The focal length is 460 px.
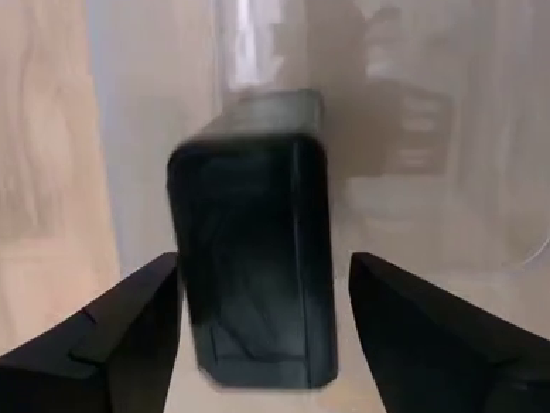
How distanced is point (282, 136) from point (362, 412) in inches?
6.45

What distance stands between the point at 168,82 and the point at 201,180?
0.09 meters

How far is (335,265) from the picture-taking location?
0.18m

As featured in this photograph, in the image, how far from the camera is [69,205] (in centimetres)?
18.1

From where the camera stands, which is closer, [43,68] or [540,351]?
[540,351]

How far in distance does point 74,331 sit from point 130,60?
121 millimetres

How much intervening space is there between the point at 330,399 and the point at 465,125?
0.13 m

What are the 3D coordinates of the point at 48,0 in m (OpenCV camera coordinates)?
(-0.082, -0.075, 0.156)

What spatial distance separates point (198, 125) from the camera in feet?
0.55

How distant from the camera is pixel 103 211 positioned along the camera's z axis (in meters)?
0.18

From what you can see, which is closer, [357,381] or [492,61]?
[492,61]

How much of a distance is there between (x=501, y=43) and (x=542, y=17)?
13mm

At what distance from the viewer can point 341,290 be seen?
0.19m

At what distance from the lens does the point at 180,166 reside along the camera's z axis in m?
0.08

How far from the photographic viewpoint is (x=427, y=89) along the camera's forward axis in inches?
6.30

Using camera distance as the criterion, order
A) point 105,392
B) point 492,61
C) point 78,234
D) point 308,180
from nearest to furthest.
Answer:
point 105,392
point 308,180
point 492,61
point 78,234

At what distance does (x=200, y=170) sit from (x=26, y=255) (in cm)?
14.5

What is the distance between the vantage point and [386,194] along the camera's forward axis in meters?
0.17

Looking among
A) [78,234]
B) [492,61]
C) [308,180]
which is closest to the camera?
[308,180]

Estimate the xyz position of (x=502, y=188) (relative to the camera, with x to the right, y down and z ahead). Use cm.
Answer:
(7.9, -0.6, 17.0)

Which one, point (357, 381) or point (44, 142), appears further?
point (357, 381)

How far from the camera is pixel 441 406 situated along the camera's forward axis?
7.4 cm

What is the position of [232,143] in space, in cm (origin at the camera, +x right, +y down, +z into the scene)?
(-0.8, -1.1, 8.3)
